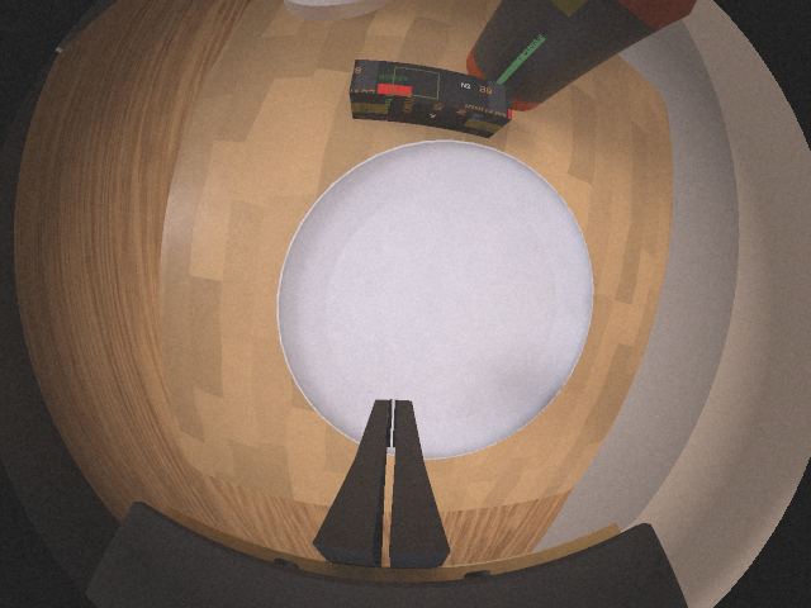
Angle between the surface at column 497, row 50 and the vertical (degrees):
0
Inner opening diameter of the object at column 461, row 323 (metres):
0.21
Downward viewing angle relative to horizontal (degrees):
76
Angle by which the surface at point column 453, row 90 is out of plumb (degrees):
90
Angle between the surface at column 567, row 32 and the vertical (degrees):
0
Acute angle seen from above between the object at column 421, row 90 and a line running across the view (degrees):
5
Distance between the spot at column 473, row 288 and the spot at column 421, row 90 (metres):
0.12
